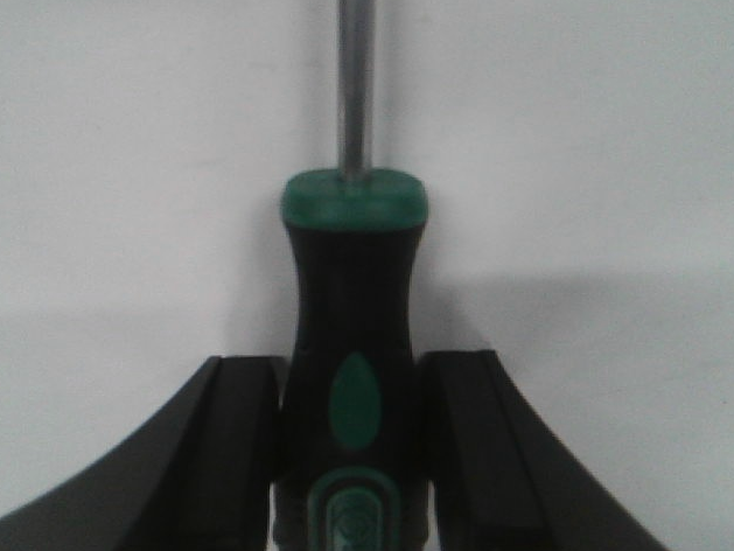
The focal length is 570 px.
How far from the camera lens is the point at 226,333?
128mm

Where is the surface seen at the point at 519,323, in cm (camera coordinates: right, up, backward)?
(3.1, -1.0, -12.0)

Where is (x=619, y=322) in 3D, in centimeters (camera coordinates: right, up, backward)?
(5.1, -1.0, -12.0)

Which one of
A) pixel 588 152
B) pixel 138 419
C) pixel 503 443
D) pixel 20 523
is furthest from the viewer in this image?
pixel 138 419

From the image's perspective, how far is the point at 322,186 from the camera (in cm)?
9.3

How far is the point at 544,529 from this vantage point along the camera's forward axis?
2.67 inches

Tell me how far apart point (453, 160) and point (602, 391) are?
60mm

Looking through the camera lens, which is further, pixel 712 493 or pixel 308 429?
pixel 712 493

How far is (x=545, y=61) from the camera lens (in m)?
0.10

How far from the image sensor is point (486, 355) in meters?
0.10

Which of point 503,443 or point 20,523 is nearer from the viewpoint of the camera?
point 20,523

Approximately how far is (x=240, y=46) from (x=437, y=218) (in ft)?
0.16

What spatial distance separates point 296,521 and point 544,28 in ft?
0.31

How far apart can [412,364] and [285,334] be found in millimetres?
35

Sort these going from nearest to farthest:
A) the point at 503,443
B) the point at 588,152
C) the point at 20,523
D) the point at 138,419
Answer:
the point at 20,523 → the point at 503,443 → the point at 588,152 → the point at 138,419

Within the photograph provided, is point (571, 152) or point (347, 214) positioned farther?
point (571, 152)

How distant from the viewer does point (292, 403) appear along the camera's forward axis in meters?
0.10

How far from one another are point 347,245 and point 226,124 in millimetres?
41

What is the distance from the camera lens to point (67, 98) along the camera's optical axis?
11.0cm

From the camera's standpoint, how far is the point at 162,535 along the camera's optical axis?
68mm

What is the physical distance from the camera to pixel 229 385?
0.10 m

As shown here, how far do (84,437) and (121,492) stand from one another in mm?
81

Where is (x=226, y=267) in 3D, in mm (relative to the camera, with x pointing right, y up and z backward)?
(-30, 2, -122)
